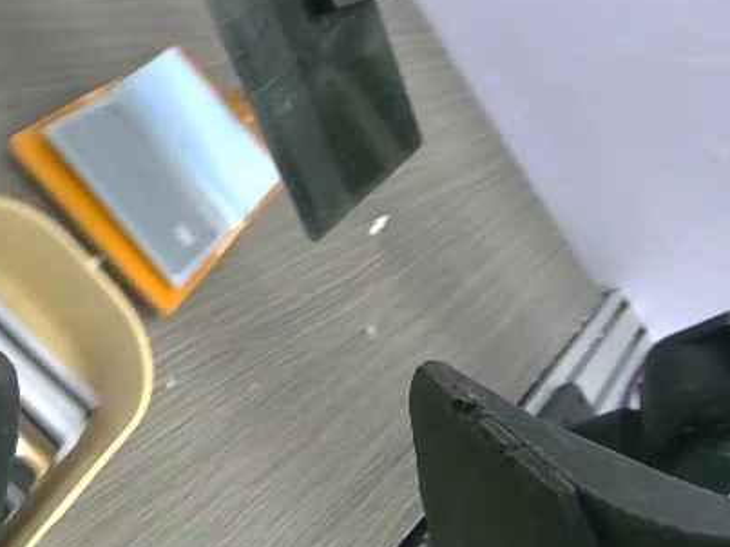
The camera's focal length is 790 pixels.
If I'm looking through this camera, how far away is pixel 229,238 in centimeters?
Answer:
Close to 39.5 centimetres.
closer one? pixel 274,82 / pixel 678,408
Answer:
Pixel 274,82 is in front.
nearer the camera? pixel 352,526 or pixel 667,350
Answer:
Looks like pixel 352,526.
